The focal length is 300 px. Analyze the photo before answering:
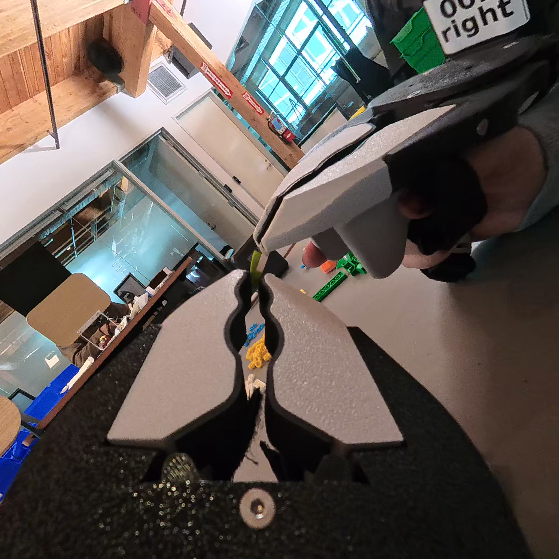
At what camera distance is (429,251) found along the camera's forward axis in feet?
0.502

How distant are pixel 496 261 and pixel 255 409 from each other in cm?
21.3

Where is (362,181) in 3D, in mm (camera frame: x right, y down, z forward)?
(31, -36, 120)

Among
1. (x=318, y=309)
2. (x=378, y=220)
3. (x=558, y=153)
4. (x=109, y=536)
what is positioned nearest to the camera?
(x=109, y=536)

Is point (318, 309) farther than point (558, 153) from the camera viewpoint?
No

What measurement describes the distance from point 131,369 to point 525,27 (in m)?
0.216

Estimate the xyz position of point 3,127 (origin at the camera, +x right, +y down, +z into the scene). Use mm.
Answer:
(-3107, -1690, 3250)

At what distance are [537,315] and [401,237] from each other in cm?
7.5

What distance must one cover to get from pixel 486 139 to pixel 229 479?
0.246 m

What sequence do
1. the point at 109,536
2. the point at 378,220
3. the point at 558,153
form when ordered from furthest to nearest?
the point at 558,153
the point at 378,220
the point at 109,536

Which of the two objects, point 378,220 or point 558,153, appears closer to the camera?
point 378,220

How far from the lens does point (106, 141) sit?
3.927 metres

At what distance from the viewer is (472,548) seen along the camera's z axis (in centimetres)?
4.8

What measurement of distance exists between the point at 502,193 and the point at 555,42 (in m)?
0.061

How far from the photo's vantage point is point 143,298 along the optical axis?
1.872m

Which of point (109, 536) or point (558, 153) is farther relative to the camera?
point (558, 153)

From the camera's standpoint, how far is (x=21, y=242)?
3241 millimetres

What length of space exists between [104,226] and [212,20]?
3.271 meters

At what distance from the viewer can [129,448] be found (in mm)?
57

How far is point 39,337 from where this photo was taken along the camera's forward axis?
305.0 centimetres

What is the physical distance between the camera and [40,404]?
1.489m

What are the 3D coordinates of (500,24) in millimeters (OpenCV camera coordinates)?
(101, -117, 157)

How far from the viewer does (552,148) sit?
0.541 feet
